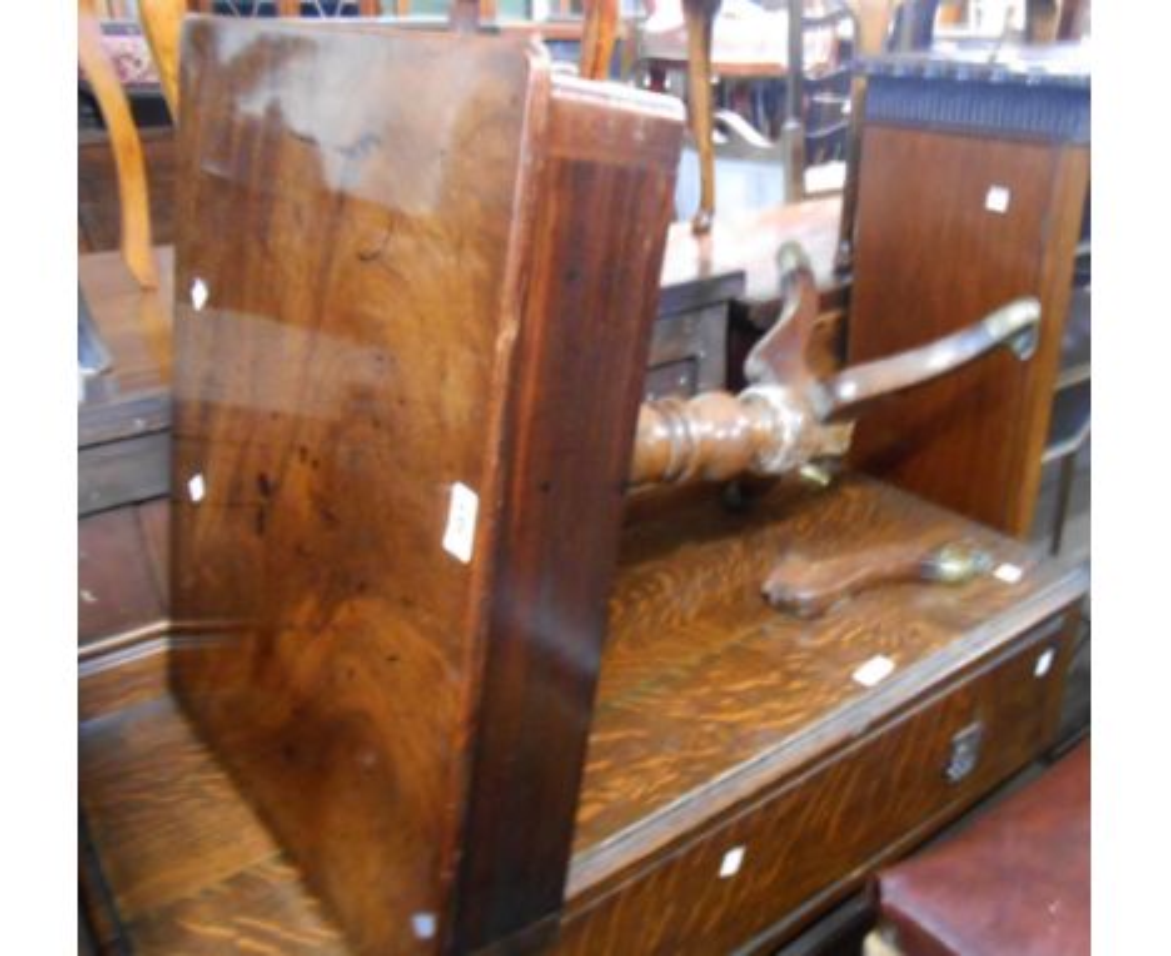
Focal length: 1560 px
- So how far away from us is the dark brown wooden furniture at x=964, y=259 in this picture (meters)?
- 1.954 meters or so.
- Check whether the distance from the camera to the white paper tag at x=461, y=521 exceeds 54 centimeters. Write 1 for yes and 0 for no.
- 1
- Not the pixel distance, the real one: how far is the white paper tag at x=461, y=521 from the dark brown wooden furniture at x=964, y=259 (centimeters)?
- Straight line: 100.1 centimeters.
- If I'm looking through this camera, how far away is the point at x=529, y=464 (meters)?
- Maybe 1.173 meters.
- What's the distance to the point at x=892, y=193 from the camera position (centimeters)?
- Maybe 202.7 centimeters.
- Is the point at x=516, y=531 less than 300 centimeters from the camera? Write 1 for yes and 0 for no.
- 1
